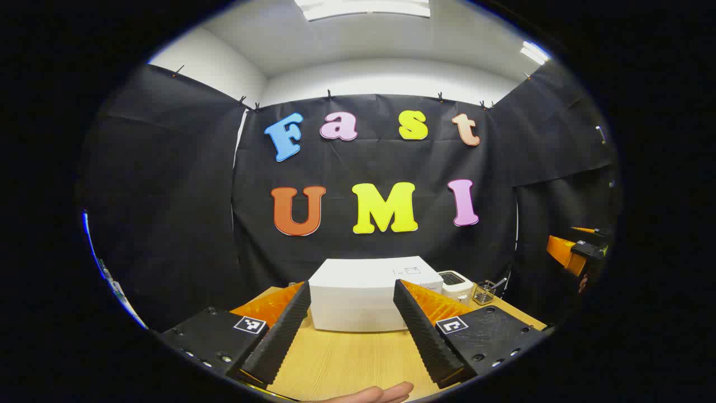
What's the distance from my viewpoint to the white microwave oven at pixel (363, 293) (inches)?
About 16.2 in
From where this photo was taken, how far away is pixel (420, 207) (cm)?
About 88.2 cm
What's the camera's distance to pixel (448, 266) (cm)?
About 80.8 cm
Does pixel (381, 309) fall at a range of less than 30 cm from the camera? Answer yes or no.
No
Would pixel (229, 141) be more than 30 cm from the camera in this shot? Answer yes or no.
Yes
